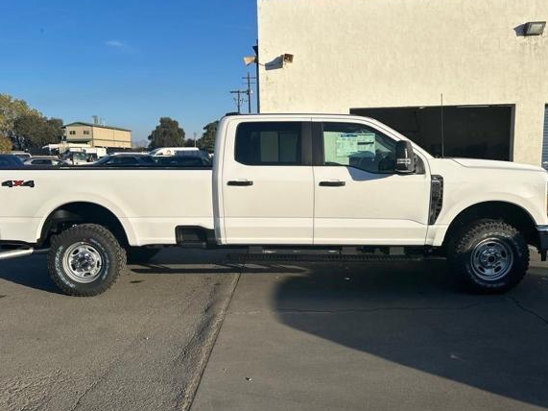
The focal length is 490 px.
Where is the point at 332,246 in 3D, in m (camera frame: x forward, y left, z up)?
(6.00, -0.73, -0.51)

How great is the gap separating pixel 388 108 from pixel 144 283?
8.51 metres

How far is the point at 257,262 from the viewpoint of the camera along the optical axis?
7.75 metres

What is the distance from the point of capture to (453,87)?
12.5 m

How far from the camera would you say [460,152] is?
17.9m

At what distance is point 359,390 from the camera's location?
3660mm

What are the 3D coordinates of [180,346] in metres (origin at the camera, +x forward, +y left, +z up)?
(4.56, 0.87, -1.32)

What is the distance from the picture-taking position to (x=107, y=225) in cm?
638

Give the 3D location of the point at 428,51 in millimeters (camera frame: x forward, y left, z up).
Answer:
(12371, -3943, 3930)

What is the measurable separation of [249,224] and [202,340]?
1.71 meters

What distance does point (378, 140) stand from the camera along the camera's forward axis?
19.3 ft

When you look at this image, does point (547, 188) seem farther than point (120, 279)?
No

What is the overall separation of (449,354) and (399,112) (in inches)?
537

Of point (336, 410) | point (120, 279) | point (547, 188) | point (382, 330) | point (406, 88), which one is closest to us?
point (336, 410)

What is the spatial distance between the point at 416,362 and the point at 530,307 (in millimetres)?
2191

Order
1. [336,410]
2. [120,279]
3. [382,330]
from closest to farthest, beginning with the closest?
[336,410] < [382,330] < [120,279]

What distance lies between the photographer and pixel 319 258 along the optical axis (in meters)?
6.01

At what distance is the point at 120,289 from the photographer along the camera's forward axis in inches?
258

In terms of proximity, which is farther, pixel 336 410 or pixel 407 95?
pixel 407 95

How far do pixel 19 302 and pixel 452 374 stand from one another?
5097 millimetres

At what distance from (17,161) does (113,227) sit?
14700mm

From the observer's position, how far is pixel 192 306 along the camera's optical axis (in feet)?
18.8
